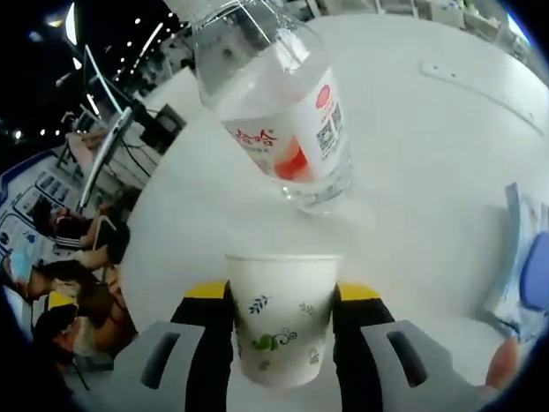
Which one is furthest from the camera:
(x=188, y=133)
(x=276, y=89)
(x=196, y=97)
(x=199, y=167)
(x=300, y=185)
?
(x=196, y=97)

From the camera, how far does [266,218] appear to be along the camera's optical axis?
179 millimetres

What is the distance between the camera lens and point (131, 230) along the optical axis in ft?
1.019

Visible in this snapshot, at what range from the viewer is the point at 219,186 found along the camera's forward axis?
0.230 m

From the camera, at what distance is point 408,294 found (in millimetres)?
98

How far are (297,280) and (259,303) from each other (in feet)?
0.069

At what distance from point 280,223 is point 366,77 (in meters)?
0.249

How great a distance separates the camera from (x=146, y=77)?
2621 mm

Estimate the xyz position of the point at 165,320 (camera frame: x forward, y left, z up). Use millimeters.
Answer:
(179, 142, -149)

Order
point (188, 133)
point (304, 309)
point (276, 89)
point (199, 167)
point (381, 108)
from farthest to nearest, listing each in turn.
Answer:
point (188, 133)
point (199, 167)
point (381, 108)
point (304, 309)
point (276, 89)

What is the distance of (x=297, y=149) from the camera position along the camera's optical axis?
0.257 feet

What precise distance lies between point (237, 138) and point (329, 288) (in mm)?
89

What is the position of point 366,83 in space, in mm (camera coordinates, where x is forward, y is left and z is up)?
(200, -130, 174)

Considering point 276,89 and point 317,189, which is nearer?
point 276,89

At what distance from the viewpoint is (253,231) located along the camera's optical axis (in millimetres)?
179

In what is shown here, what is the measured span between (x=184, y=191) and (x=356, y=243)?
244 millimetres

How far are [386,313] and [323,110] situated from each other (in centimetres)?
9.3

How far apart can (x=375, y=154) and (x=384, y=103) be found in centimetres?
8.6

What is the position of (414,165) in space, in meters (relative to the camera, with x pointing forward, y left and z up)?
(0.133, -0.126, 0.036)

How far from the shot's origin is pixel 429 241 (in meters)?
0.105

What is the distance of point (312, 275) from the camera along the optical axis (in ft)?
0.278

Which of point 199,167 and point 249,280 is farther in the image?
point 199,167

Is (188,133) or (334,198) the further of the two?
(188,133)
